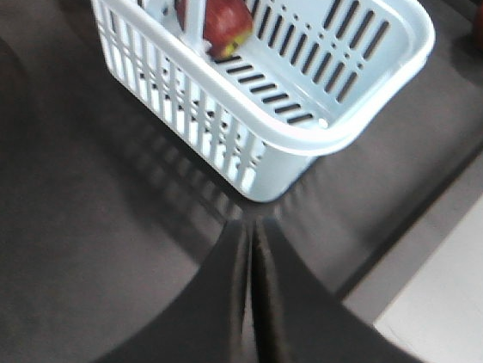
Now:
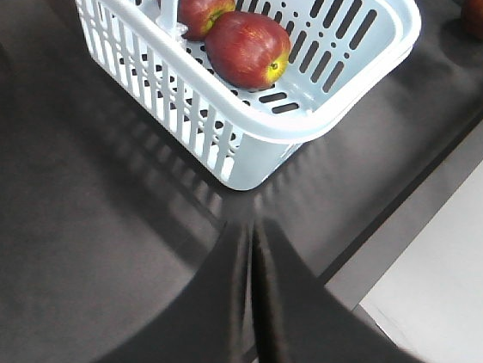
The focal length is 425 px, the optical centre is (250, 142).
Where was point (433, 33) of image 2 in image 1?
[445, 49]
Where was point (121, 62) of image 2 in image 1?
[141, 77]
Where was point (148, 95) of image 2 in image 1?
[168, 110]
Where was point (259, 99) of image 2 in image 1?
[275, 110]
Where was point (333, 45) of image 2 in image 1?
[347, 56]
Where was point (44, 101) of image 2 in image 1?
[68, 116]
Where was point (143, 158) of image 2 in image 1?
[163, 171]
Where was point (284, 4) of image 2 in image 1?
[296, 17]
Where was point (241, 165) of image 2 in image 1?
[261, 176]
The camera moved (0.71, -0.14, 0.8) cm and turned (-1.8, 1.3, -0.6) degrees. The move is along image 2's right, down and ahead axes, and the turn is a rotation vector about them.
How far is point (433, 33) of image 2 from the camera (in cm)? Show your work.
Same point in image 1: (445, 49)
Lens distortion: small
Corrected for the turn = (445, 49) rotated by (1.8, -1.3, 0.6) degrees = (436, 38)
Shift in y = 38 - 33 = 5 px, too small to triangulate
Depth by eye ≈ 55.6 cm
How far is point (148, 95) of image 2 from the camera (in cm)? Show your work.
Same point in image 1: (168, 110)
Lens distortion: small
Corrected for the turn = (168, 110) rotated by (1.8, -1.3, 0.6) degrees = (158, 95)
Shift in x = 158 - 148 = 10 px
Pixels from centre = 158 - 250 = -92 px
Depth = (focal length × move right - pixels from centre × move ahead) / shift = (425 × 0.71 - (-92) × 0.8) / 10 = (301.75 - (-73.6)) / 10 = 375.35 / 10 = 37.5 cm
